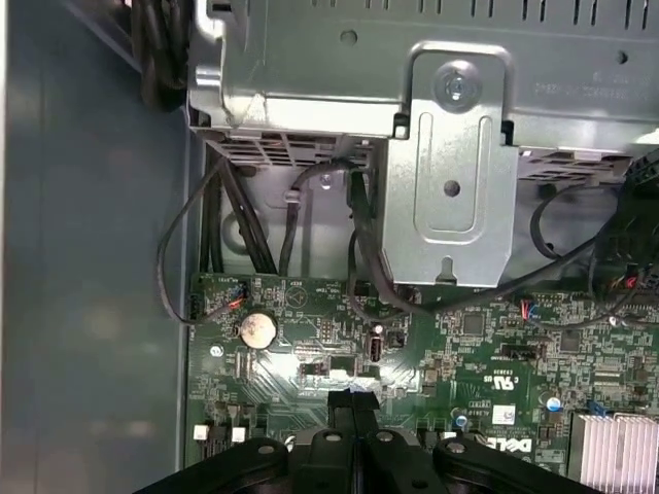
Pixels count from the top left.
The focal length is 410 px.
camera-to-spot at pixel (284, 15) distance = 14.4 cm
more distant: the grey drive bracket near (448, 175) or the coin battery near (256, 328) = The coin battery
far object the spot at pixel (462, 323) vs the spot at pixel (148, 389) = The spot at pixel (462, 323)
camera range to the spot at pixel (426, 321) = 23.7 cm
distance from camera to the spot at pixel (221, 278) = 23.3 cm
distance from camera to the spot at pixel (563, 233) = 25.0 cm
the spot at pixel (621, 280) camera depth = 23.4 cm
